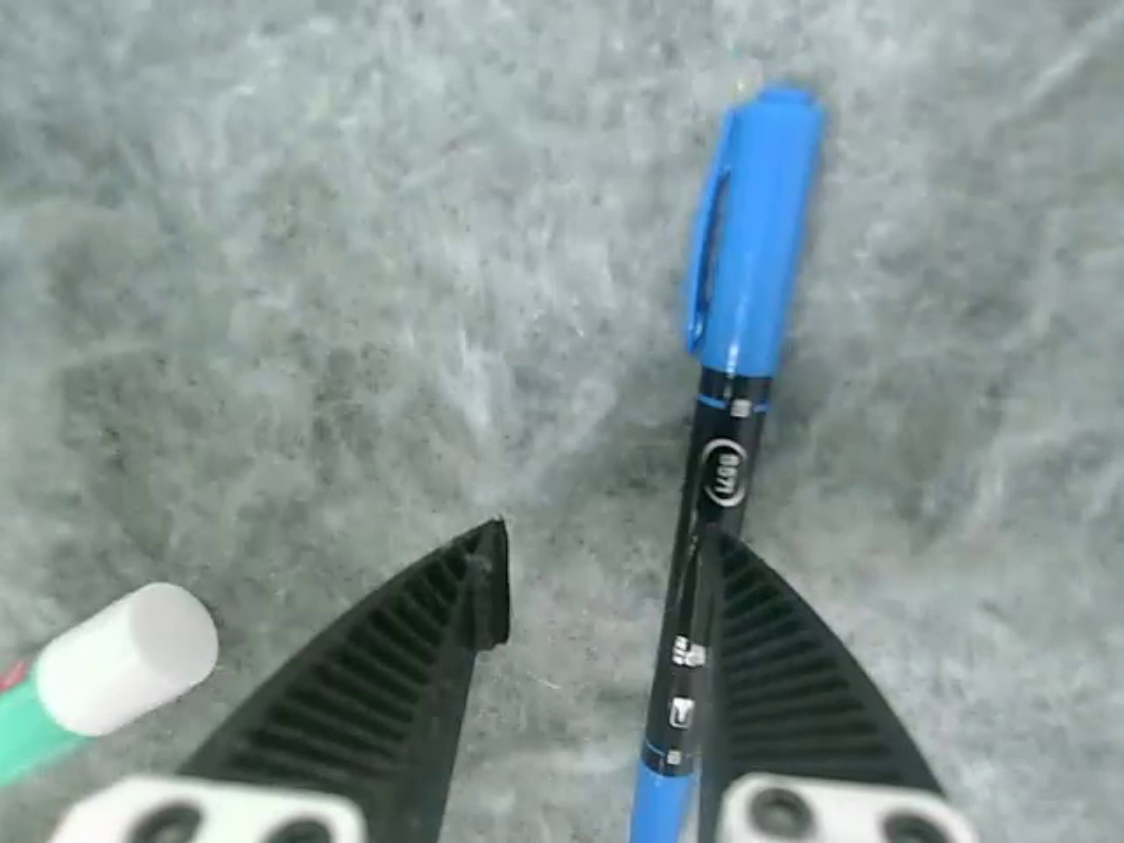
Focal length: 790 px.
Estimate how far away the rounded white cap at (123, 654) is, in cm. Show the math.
Physical size ~ 2.0 cm
Endpoints: (98, 614), (155, 706)
Size in the image = sqrt((155 - 98)**2 + (706 - 614)**2) = 108 px
Distance from the camera = focal length * physical size / size in the image = 790 * 2.0 / 108 = 14.6 cm
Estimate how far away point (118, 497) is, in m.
0.144
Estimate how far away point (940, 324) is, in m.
0.128
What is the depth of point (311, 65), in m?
0.122
